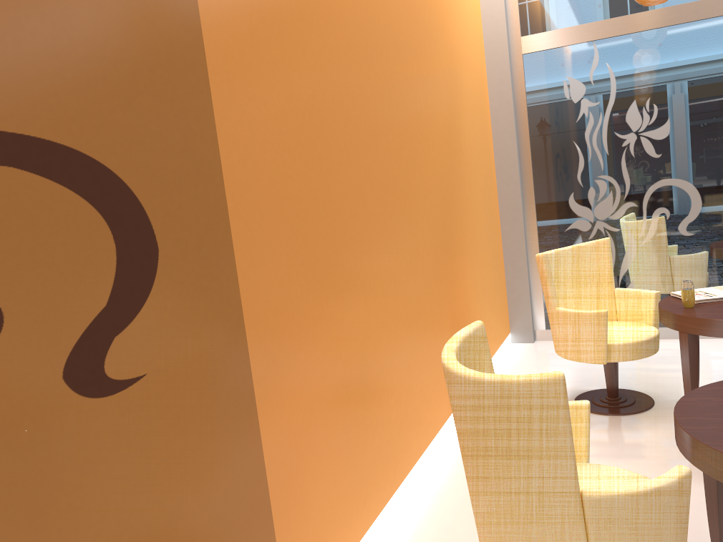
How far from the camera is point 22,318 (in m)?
1.26

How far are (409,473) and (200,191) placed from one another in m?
2.19

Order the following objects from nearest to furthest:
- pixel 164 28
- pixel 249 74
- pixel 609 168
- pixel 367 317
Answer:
pixel 164 28 → pixel 249 74 → pixel 367 317 → pixel 609 168

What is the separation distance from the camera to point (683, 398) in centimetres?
222

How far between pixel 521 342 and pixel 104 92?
15.7 ft

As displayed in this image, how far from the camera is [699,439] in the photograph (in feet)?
6.22

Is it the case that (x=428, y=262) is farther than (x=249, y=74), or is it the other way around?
(x=428, y=262)

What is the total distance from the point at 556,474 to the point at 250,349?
96cm

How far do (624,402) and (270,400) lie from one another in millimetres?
2750

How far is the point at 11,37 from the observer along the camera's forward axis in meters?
1.28

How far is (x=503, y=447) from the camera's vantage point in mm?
1741

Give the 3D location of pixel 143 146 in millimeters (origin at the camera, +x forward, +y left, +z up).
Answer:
(1602, 551, 314)

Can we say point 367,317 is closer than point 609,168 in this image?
Yes

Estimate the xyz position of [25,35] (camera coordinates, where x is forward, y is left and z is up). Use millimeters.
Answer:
(1307, 693, 486)

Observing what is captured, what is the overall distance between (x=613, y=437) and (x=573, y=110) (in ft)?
9.49

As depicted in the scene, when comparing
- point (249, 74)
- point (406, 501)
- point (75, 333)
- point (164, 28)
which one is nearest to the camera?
point (75, 333)

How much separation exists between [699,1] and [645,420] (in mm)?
3250

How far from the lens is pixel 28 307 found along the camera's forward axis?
128 centimetres

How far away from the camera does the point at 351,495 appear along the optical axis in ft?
8.43

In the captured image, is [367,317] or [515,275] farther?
[515,275]

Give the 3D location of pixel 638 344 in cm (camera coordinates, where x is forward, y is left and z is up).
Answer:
(373, -162, -43)

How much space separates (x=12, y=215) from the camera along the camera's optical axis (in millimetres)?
1256

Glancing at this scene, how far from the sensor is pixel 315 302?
2387 millimetres
